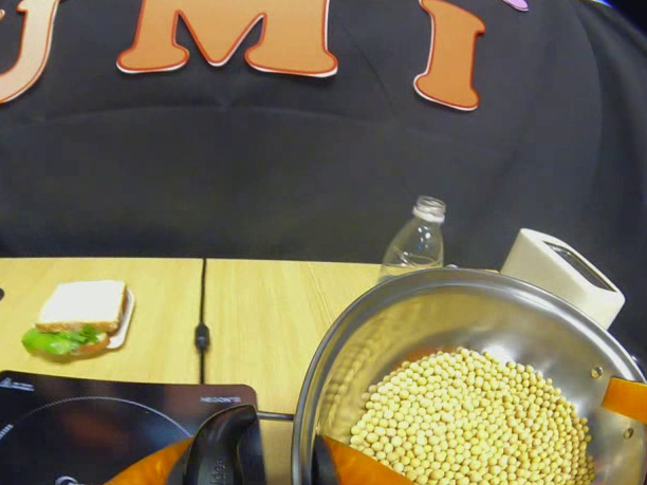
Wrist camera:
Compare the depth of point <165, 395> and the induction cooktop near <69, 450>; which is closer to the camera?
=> The induction cooktop near <69, 450>, I think.
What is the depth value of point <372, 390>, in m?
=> Around 0.189 m.
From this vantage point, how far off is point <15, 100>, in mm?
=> Depth: 364 mm.
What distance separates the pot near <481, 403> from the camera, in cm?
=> Approximately 18.8 cm.
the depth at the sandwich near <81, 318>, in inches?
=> 12.1 in from the camera.
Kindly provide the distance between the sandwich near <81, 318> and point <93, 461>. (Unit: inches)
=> Straight line: 8.4 in.
